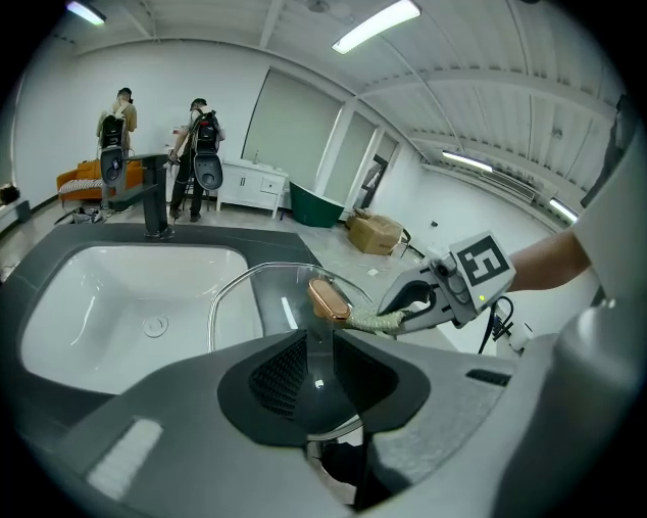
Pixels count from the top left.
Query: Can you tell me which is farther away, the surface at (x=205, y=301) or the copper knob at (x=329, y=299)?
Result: the surface at (x=205, y=301)
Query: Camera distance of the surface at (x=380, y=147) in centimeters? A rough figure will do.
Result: 321 centimeters
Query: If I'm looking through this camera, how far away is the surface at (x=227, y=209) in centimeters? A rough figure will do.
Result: 224 centimeters
